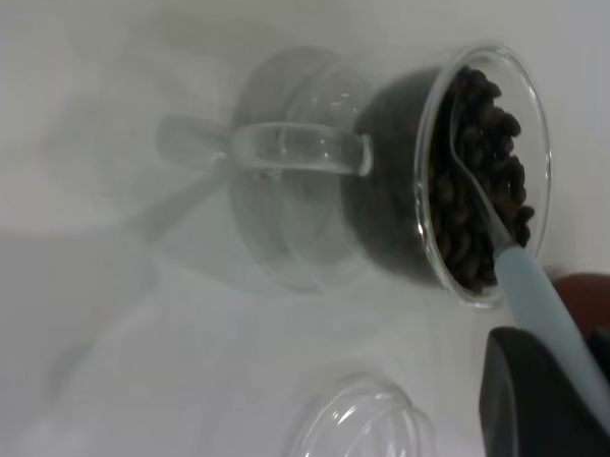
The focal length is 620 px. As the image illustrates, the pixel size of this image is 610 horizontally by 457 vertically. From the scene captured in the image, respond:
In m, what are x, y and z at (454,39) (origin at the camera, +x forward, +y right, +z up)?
(0.330, 0.079, 0.100)

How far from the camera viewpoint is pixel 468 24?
0.34m

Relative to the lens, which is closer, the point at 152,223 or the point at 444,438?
the point at 152,223

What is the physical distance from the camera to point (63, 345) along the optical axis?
0.19 m

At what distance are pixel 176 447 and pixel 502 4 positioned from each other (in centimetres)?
29.5

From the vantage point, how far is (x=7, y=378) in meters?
0.18

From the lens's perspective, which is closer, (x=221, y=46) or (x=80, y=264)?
(x=80, y=264)

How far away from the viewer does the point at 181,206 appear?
217 millimetres

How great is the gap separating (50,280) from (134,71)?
2.80 inches

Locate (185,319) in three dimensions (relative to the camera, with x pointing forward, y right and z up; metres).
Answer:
(0.220, -0.042, -0.032)

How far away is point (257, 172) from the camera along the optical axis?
238 millimetres

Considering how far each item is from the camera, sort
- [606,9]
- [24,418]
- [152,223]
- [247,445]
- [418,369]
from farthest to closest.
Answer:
[606,9]
[418,369]
[247,445]
[152,223]
[24,418]

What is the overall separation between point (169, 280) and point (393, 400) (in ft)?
0.47

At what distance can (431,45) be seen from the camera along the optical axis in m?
0.32

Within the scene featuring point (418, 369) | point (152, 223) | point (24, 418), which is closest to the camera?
point (24, 418)

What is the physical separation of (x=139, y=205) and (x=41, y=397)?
0.214ft

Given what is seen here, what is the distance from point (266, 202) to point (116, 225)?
0.06 m

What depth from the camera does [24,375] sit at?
0.602ft

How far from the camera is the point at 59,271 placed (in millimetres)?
189

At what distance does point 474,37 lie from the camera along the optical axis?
0.34 meters

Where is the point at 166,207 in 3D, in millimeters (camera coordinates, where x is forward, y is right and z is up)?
(213, -47, 7)

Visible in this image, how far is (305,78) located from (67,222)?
0.370ft
